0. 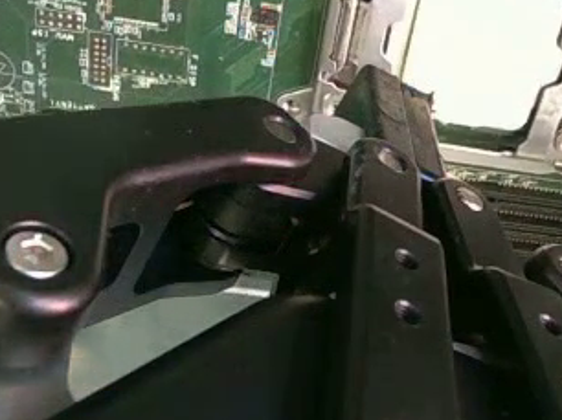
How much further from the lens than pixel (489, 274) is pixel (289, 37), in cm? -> 10.1 centimeters
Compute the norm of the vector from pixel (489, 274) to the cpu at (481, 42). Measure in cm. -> 10.9 centimeters
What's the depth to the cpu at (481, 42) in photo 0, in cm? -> 19.1 centimeters
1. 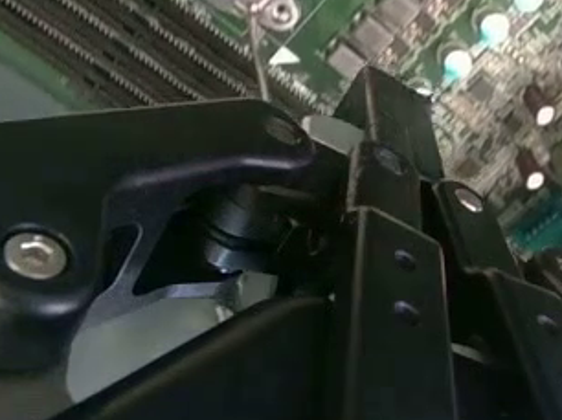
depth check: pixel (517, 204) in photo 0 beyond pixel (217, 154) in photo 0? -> yep
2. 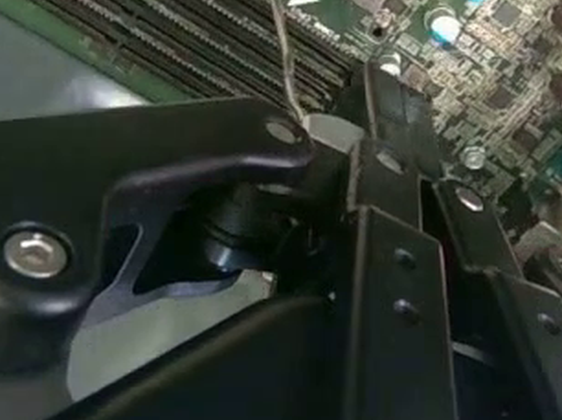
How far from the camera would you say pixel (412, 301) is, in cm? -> 8.6 centimeters
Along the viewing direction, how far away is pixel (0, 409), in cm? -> 7.0 centimeters
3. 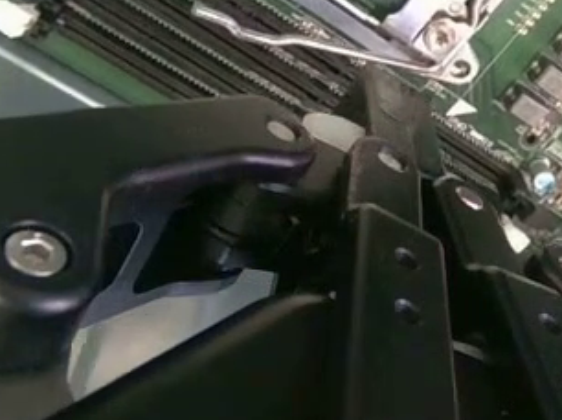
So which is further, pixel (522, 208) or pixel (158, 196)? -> pixel (522, 208)
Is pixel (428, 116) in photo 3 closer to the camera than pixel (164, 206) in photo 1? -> nope
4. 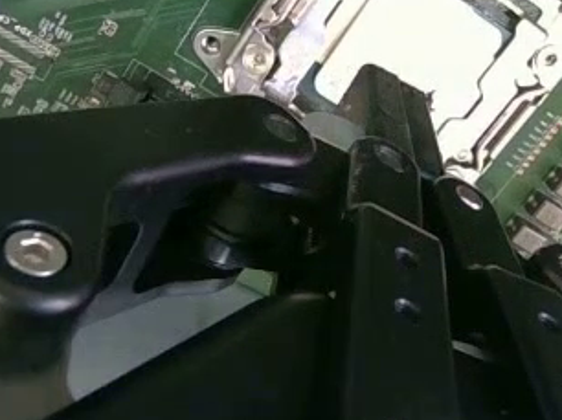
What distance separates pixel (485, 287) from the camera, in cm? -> 9.9 centimeters
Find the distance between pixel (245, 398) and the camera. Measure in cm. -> 7.2 centimeters
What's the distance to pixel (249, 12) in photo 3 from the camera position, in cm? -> 19.3 centimeters
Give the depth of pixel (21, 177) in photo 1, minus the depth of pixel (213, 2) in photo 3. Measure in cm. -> -11.1 centimeters
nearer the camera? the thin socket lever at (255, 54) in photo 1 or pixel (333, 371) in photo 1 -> pixel (333, 371) in photo 1
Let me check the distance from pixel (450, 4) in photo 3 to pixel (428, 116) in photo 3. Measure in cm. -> 5.1 centimeters
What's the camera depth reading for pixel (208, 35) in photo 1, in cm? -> 20.5 centimeters
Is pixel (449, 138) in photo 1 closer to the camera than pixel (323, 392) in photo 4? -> nope
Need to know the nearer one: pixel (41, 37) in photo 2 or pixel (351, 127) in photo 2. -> pixel (351, 127) in photo 2
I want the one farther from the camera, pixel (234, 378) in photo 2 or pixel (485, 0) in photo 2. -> pixel (485, 0) in photo 2
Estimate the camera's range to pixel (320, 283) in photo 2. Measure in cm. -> 9.8 centimeters
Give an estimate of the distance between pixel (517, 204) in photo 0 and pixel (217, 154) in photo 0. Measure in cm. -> 15.4 centimeters
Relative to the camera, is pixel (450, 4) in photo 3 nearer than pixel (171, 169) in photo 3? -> nope
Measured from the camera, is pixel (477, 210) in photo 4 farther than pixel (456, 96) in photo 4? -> nope
